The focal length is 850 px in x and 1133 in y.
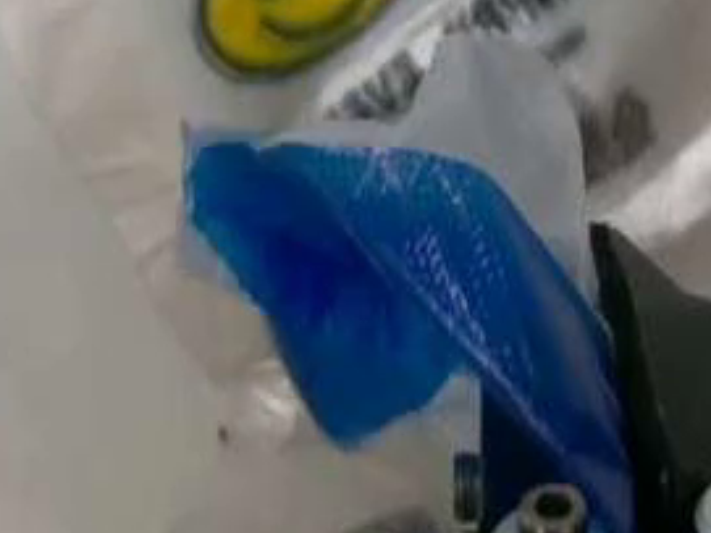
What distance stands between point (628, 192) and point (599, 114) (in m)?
0.04

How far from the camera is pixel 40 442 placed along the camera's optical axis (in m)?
0.63

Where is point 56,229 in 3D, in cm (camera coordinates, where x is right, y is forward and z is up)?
(-16.8, 52.6, 1.6)

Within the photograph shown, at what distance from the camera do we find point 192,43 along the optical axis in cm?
38.6

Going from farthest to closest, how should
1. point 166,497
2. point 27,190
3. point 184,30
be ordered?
point 166,497 > point 27,190 > point 184,30

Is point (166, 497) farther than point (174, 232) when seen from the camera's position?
Yes

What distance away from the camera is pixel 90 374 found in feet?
1.92

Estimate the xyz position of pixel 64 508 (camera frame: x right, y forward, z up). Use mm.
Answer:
(-207, 662, -132)

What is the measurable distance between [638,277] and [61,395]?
534mm

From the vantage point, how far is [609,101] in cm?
38.9

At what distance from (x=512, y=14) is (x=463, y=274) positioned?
0.28m

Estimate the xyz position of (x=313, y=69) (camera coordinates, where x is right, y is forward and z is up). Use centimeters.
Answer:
(-1.7, 39.3, 6.6)

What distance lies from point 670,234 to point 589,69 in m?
0.08

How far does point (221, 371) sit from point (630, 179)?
0.23m

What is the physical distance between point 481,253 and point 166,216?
335 mm

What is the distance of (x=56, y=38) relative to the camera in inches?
16.04

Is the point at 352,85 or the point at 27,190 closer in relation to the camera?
the point at 352,85

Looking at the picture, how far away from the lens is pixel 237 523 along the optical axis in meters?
0.63

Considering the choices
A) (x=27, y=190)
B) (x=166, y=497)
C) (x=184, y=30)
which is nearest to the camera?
(x=184, y=30)

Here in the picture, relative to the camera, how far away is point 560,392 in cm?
10.6

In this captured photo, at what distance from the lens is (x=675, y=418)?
98 millimetres

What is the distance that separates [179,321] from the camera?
47.2 cm

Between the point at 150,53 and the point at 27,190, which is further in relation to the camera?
the point at 27,190
